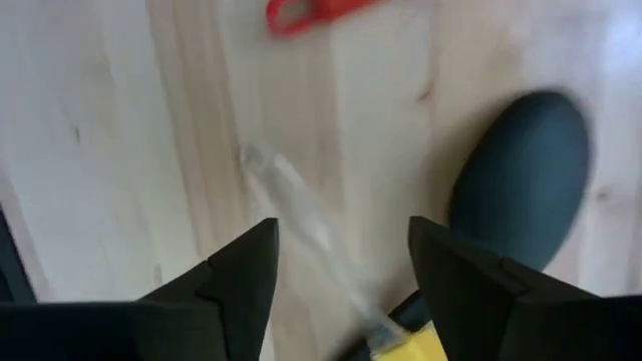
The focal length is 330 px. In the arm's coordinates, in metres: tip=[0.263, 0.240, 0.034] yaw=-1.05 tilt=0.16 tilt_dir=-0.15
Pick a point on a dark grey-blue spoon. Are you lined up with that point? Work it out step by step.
Dark grey-blue spoon: at (522, 181)
Where the gripper would land: (334, 198)
Error right in the image ≈ 0.078 m
Error up in the image ≈ 0.011 m
Image right, in the arm's axes = (cos(yaw), sin(yaw)) = (cos(-1.05), sin(-1.05)) = (0.498, -0.867)
Image up, in the arm's axes = (-sin(yaw), cos(yaw)) = (0.867, 0.498)
Move = error right × image right + error up × image up = 0.078 × (0.498, -0.867) + 0.011 × (0.867, 0.498) = (0.048, -0.062) m
Target = tip + move = (0.263, 0.240) + (0.048, -0.062) = (0.311, 0.178) m
Distance to move = √(0.048² + (-0.062)²) = 0.078 m
Lined up (within 0.02 m)? 0.078 ≥ 0.02, so no
